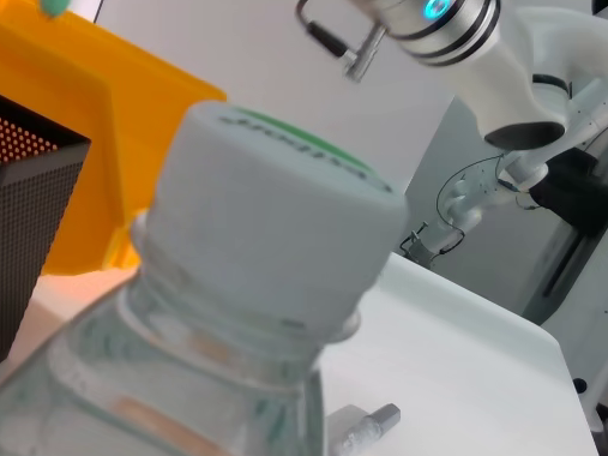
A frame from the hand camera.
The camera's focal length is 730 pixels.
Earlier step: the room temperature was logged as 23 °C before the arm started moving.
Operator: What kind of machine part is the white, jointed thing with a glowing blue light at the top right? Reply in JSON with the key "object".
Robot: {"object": "robot arm"}
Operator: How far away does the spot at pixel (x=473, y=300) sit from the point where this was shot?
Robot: Roughly 73.9cm from the viewpoint.
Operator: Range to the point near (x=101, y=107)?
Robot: I'd say 36.1cm.
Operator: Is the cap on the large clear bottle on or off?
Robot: On the bottle
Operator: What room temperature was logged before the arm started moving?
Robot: The logged room temperature was 23 °C.
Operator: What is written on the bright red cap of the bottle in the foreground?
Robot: The bottle's cap is white, not red, and its lettering is too blurry to read with certainty.
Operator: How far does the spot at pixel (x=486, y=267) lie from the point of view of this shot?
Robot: The depth is 243.0cm.
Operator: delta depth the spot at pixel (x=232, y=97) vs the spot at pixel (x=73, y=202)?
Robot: Estimated 44.6cm.
